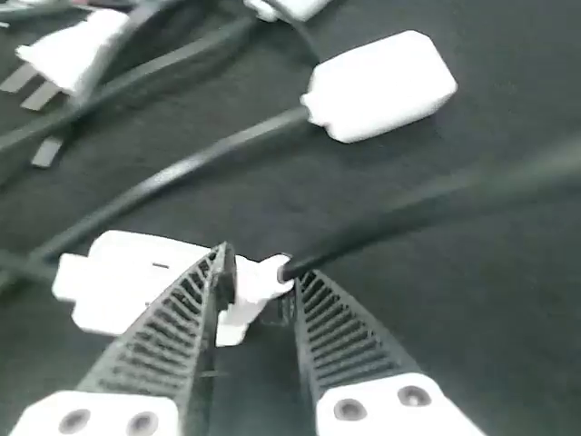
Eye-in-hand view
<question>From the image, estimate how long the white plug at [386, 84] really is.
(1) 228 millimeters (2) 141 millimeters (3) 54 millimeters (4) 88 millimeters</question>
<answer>(3)</answer>
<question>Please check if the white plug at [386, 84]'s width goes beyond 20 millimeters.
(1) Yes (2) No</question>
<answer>(1)</answer>
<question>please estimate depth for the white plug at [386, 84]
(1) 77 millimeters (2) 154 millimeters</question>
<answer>(2)</answer>
